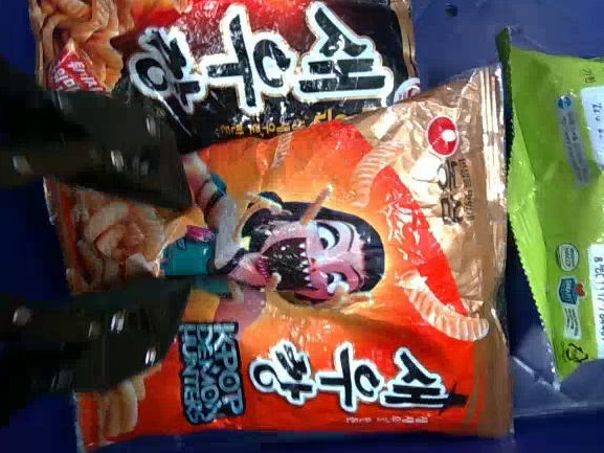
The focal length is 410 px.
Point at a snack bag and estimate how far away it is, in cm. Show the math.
Pixel: (584, 174)
Edge pixels: (585, 60), (585, 361)
Size in pixels = 361 - 60 = 301 px
Actual size: about 13.6 cm
Depth = focal length * actual size / size in pixels = 410 * 13.6 / 301 = 18.5 cm
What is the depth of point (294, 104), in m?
0.20
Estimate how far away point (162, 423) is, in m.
0.19
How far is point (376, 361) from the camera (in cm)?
18.6
